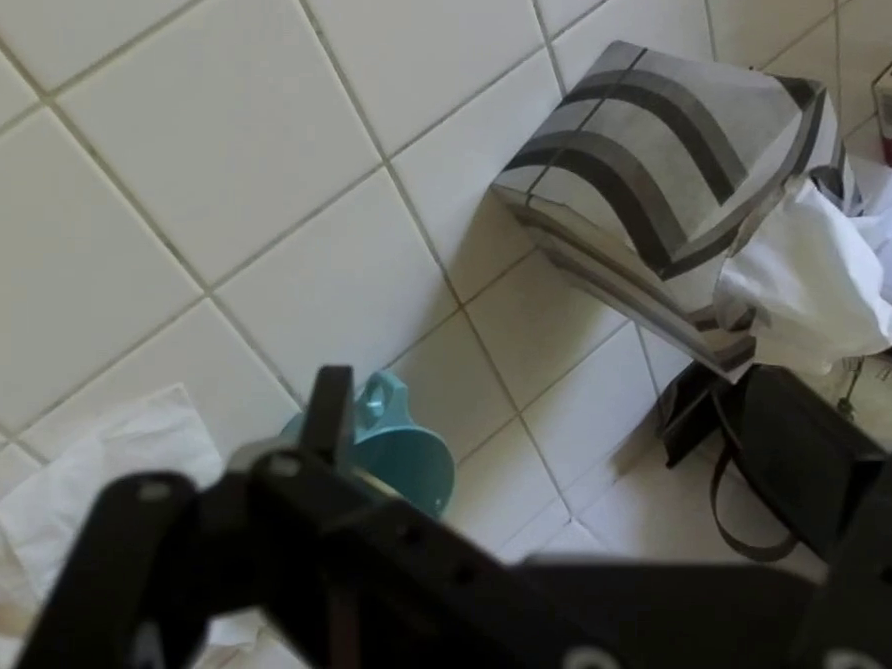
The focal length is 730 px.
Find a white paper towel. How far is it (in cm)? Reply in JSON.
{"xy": [804, 270], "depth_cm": 35.2}
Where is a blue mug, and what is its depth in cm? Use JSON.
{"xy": [399, 452], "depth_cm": 40.6}
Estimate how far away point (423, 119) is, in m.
0.377
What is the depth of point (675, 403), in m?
0.593
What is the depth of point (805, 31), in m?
0.495
